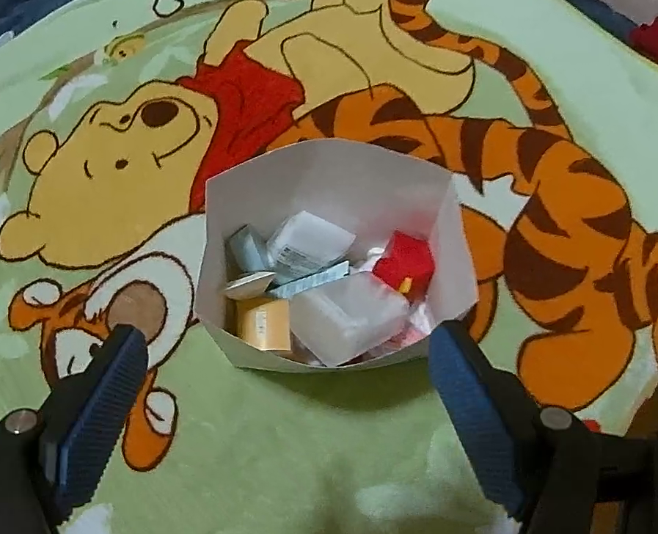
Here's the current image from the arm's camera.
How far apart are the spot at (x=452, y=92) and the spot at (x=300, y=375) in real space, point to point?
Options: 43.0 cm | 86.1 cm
43.0 cm
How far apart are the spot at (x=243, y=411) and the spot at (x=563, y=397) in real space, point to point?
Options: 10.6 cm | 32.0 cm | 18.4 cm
32.0 cm
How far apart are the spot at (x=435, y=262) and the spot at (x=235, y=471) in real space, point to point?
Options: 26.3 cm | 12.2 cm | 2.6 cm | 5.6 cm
26.3 cm
